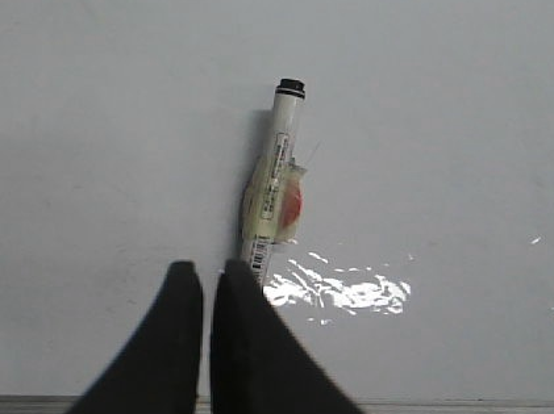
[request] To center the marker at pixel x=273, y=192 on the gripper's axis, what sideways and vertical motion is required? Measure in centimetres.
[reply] right by 3.4, down by 7.3
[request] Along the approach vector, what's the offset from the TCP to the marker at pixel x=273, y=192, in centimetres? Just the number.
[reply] 19.1
